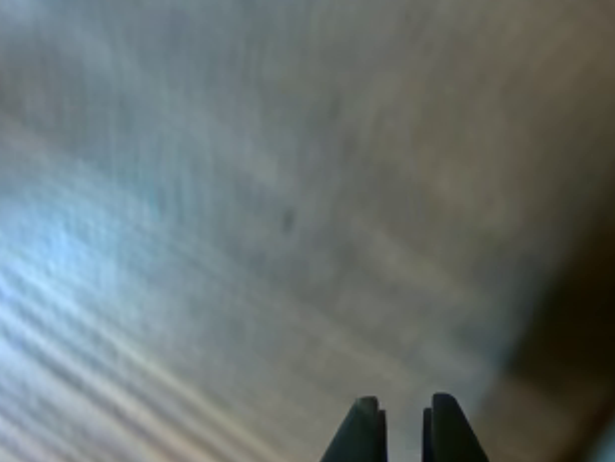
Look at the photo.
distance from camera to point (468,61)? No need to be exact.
about 10 cm
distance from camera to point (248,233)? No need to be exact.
about 12 cm
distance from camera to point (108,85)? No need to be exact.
about 11 cm
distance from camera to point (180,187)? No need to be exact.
about 11 cm
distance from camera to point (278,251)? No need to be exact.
about 12 cm
